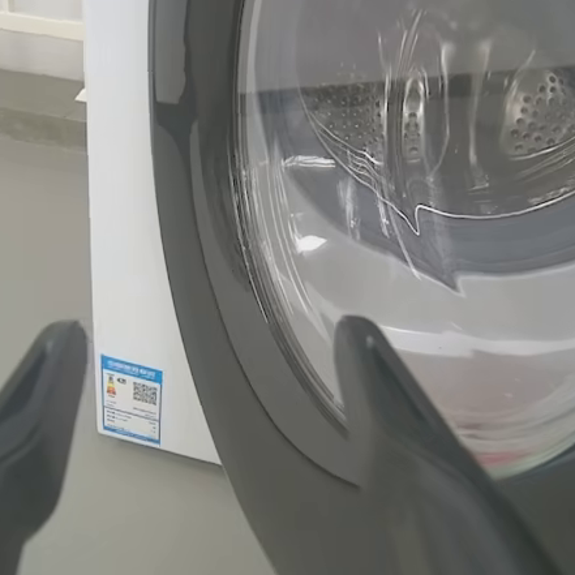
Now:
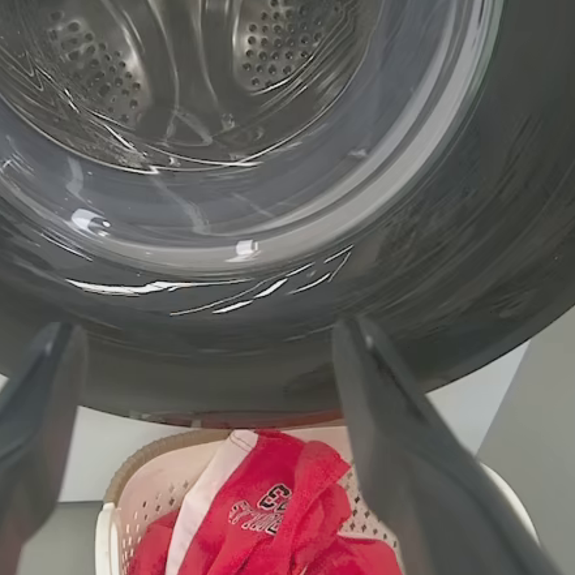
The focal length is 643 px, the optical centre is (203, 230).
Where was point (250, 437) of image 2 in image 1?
hidden
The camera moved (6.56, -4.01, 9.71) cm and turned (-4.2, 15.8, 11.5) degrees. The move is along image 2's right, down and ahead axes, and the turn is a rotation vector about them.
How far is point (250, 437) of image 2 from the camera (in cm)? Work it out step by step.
Same point in image 1: hidden, so can't triangulate
Depth ~ 49.6 cm
